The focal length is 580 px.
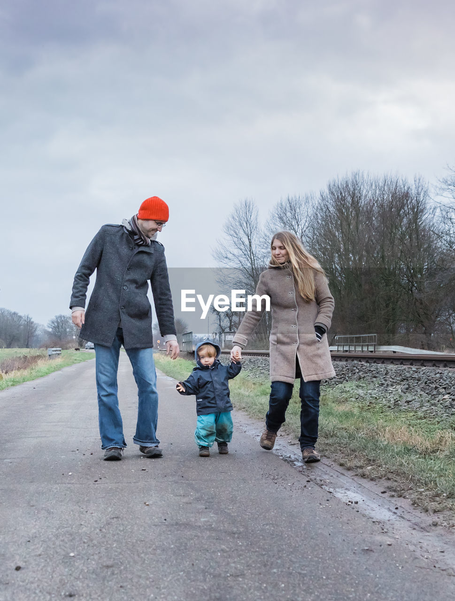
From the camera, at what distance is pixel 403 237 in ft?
121

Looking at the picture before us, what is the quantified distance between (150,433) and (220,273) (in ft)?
134

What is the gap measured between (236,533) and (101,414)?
7.84 feet

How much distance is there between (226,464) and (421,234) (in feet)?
112

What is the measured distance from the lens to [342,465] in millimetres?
4707

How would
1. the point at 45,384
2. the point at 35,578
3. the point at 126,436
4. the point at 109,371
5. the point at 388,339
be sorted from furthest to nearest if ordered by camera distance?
the point at 388,339, the point at 45,384, the point at 126,436, the point at 109,371, the point at 35,578

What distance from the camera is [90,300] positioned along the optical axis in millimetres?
5129

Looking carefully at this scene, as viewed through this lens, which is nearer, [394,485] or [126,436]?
[394,485]

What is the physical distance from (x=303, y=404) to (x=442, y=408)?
5155 mm

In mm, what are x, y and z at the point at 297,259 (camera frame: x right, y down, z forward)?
(640, -376, 5266)

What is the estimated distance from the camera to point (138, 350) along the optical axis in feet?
16.8

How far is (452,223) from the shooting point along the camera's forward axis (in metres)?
30.6

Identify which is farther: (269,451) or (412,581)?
(269,451)

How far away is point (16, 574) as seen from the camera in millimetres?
2406

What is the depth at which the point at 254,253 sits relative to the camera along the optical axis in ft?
150

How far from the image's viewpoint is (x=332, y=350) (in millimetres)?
32906

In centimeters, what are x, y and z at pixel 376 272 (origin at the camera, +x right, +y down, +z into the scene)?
(966, -181, 3738)

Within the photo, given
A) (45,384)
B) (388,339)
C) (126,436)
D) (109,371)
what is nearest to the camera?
(109,371)

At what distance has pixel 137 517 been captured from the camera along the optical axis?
322cm

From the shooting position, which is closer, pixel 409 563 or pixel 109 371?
pixel 409 563

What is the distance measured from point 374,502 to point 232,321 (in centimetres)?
5811

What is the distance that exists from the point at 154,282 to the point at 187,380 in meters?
0.96

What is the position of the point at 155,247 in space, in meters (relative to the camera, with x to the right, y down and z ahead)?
(-0.67, -0.49, 5.30)
